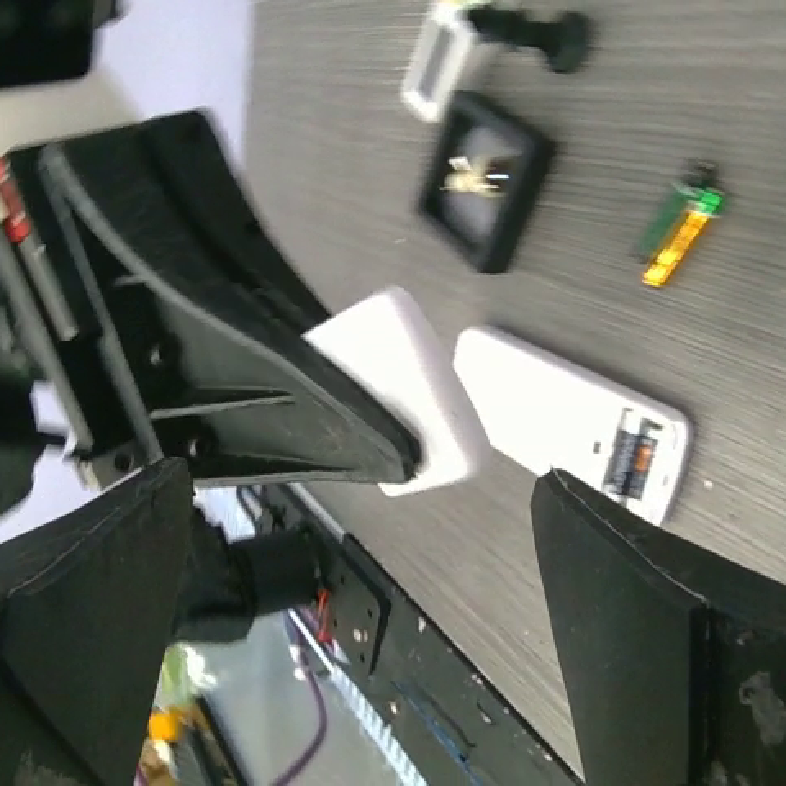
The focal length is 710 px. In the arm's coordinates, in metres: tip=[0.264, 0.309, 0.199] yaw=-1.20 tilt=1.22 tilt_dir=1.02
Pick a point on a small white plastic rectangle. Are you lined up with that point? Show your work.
Small white plastic rectangle: at (451, 58)
Where the gripper would land if lowered vertically: (493, 464)
Offset right in the image: about -0.159 m
Offset up in the image: about 0.179 m
Image right, in the arm's axes = (cos(yaw), sin(yaw)) = (cos(-1.20), sin(-1.20)) = (0.362, -0.932)
Image up, in the arm's axes = (-sin(yaw), cos(yaw)) = (0.932, 0.362)
Move = offset right * image right + offset up * image up = -0.159 * (0.362, -0.932) + 0.179 * (0.932, 0.362) = (0.109, 0.213) m
New position = tip + move = (0.264, 0.309) + (0.109, 0.213) = (0.373, 0.522) m
Distance to move = sqrt(0.109^2 + 0.213^2) = 0.239 m
Lined up (within 0.02 m)? 0.239 >= 0.02, so no
